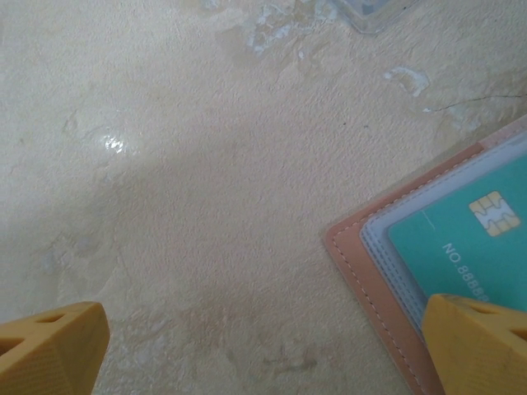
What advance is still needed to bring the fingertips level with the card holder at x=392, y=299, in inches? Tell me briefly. The card holder at x=392, y=299 is 0.3 inches ahead.
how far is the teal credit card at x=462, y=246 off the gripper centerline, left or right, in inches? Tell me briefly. 2.3 inches to the right, more or less.
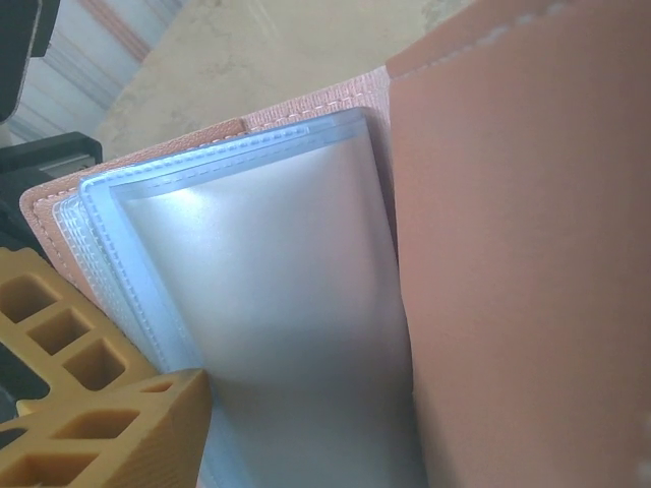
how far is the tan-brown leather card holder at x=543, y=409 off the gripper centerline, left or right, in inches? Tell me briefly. 1.1 inches to the right, more or less.
